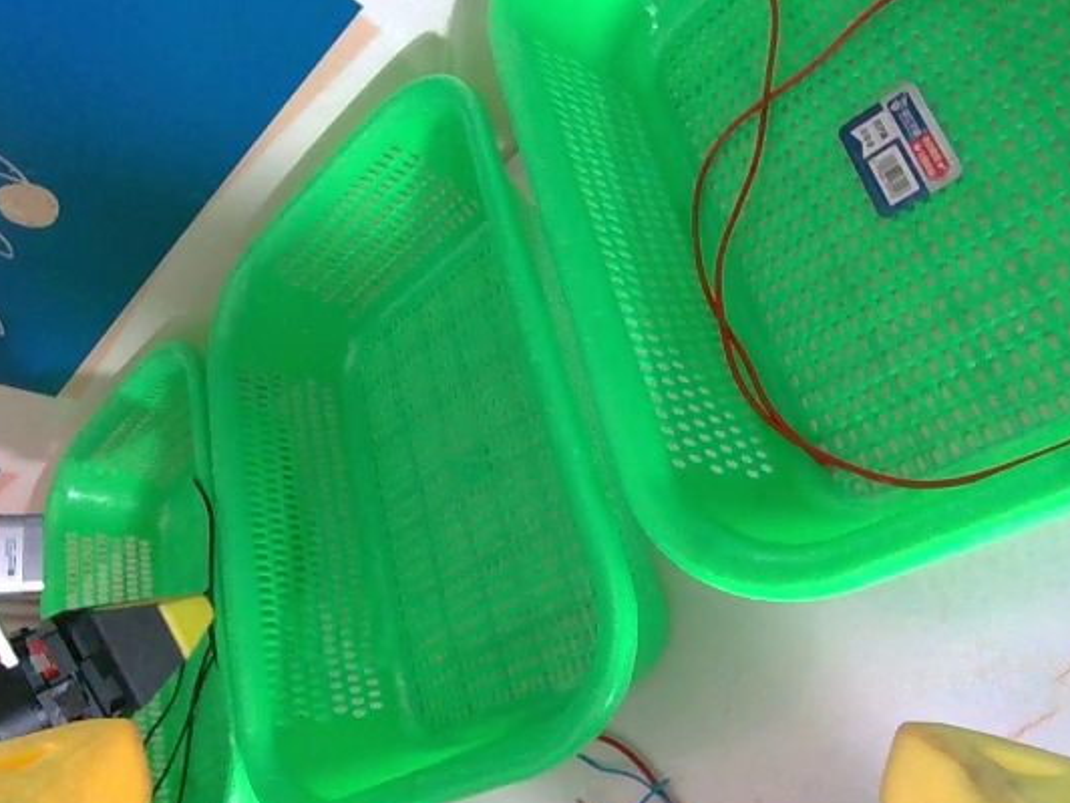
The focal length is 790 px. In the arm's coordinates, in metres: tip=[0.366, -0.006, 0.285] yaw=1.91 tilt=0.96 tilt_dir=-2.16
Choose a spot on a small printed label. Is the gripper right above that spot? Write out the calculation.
Small printed label: at (904, 157)
Spot straight below the gripper: (986, 708)
Error right in the picture ≈ 0.001 m
Error up in the picture ≈ 0.230 m
Picture right, in the arm's axes = (cos(yaw), sin(yaw)) = (cos(1.91), sin(1.91)) = (-0.333, 0.943)
Picture up, in the arm's axes = (-sin(yaw), cos(yaw)) = (-0.943, -0.333)
Move = error right × picture right + error up × picture up = 0.001 × (-0.333, 0.943) + 0.230 × (-0.943, -0.333) = (-0.217, -0.076) m
New position = tip + move = (0.366, -0.006) + (-0.217, -0.076) = (0.149, -0.082) m
Length of the move = √((-0.217)² + (-0.076)²) = 0.230 m
Lined up (within 0.02 m)? 0.230 ≥ 0.02, so no
